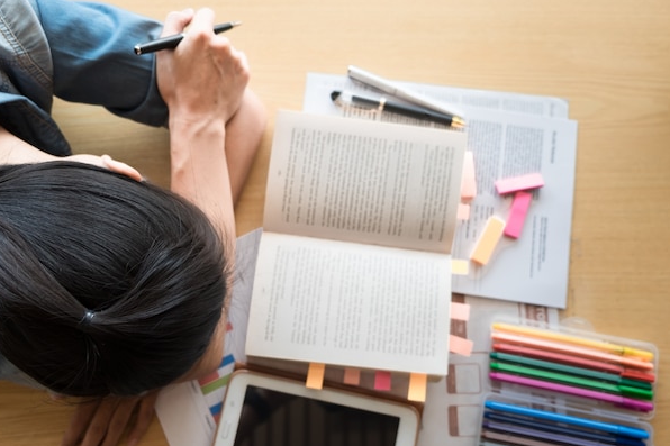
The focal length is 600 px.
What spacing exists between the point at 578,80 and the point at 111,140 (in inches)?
22.3

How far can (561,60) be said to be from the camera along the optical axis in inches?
28.7

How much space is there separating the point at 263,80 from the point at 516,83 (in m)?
0.31

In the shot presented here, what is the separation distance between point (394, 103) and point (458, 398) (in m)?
0.35

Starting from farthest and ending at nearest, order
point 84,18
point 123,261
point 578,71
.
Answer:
point 578,71, point 84,18, point 123,261

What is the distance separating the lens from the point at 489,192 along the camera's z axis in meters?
0.71

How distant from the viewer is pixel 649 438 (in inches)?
25.6

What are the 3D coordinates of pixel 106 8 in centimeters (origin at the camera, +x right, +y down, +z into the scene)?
(-24, -23, 64)

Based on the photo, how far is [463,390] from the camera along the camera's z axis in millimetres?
674

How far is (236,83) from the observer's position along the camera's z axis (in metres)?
0.67

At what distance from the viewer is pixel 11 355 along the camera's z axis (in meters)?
0.45

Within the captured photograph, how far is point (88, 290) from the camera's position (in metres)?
0.42

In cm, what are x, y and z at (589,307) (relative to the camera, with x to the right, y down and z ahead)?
(29, 10, 68)

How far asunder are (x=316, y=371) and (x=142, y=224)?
288mm

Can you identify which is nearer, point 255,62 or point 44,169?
point 44,169

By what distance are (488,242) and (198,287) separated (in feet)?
1.21

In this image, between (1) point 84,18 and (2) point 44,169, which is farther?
(1) point 84,18

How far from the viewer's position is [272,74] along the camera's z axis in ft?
2.40

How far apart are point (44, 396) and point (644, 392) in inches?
26.0

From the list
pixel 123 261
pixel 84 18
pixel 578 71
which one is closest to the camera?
pixel 123 261

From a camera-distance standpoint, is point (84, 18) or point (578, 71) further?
point (578, 71)

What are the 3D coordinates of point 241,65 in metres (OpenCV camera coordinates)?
(-0.10, -0.17, 0.66)

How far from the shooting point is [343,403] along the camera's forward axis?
652mm
